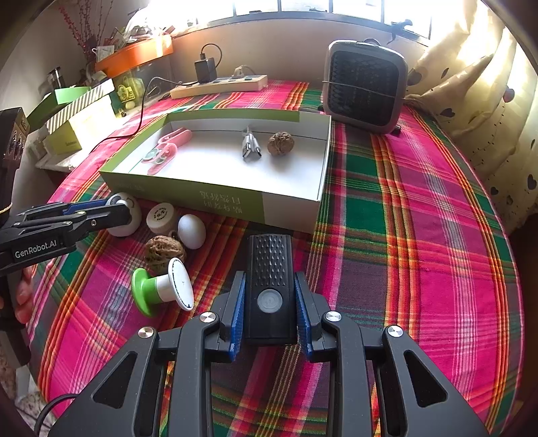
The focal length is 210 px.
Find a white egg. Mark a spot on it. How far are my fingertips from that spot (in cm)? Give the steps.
Where the fingertips would meet: at (269, 282), depth ≈ 12.9 cm
White egg: at (191, 229), depth ≈ 13.6 cm
Forward = object depth - fingertip depth = 13.6 - 12.9 = 0.7 cm
Right of the fingertips ≈ -5.4 cm
Down from the fingertips ≈ -3.4 cm
Total distance = sqrt(forward^2 + right^2 + down^2) = sqrt(0.7^2 + (-5.4)^2 + (-3.4)^2) = 6.4 cm
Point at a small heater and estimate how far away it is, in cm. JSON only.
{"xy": [365, 79], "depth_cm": 19.7}
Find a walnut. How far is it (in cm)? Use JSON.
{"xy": [281, 143], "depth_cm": 19.8}
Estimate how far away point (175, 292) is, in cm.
9.8
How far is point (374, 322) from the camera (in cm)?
10.9
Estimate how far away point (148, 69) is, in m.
0.42
